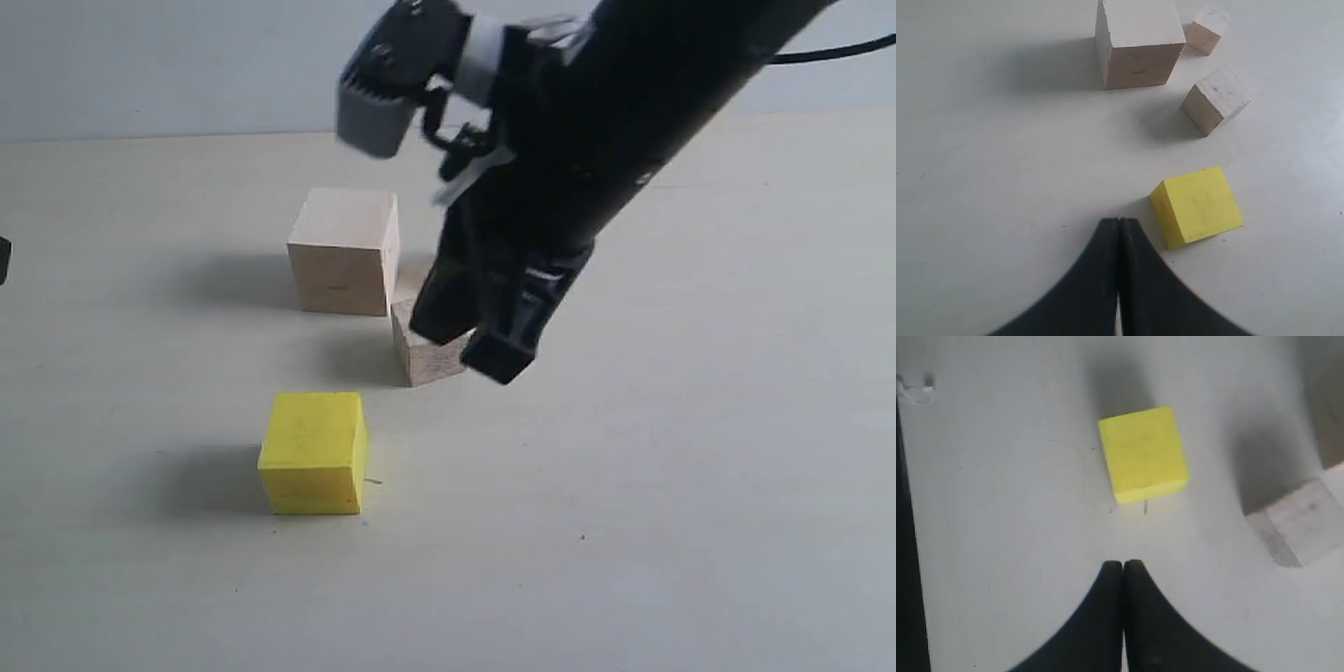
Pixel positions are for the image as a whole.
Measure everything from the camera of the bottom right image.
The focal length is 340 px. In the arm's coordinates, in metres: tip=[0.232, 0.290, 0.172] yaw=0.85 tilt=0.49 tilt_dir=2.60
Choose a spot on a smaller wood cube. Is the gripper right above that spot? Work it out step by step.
Smaller wood cube: at (1302, 520)
Spot straight below the gripper: (1136, 555)
Error right in the picture ~ 0.125 m
Error up in the picture ~ 0.032 m
Picture right, in the arm's axes = (cos(yaw), sin(yaw)) = (cos(0.85), sin(0.85)) = (0.660, 0.751)
Picture up, in the arm's axes = (-sin(yaw), cos(yaw)) = (-0.751, 0.660)
Move = error right * picture right + error up * picture up = 0.125 * (0.660, 0.751) + 0.032 * (-0.751, 0.660) = (0.058, 0.115) m
Goal = tip + move = (0.232, 0.290) + (0.058, 0.115) = (0.290, 0.405) m
Distance to move = sqrt(0.058**2 + 0.115**2) = 0.129 m
Lined up (within 0.02 m)? 0.129 >= 0.02, so no
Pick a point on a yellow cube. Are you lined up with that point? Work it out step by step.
Yellow cube: at (1144, 454)
Spot straight below the gripper: (1136, 555)
Error right in the picture ~ 0.006 m
Error up in the picture ~ 0.080 m
Picture right, in the arm's axes = (cos(yaw), sin(yaw)) = (cos(0.85), sin(0.85)) = (0.660, 0.751)
Picture up, in the arm's axes = (-sin(yaw), cos(yaw)) = (-0.751, 0.660)
Move = error right * picture right + error up * picture up = 0.006 * (0.660, 0.751) + 0.080 * (-0.751, 0.660) = (-0.056, 0.057) m
Goal = tip + move = (0.232, 0.290) + (-0.056, 0.057) = (0.176, 0.347) m
Distance to move = sqrt((-0.056)**2 + 0.057**2) = 0.080 m
Lined up (within 0.02 m)? 0.080 >= 0.02, so no
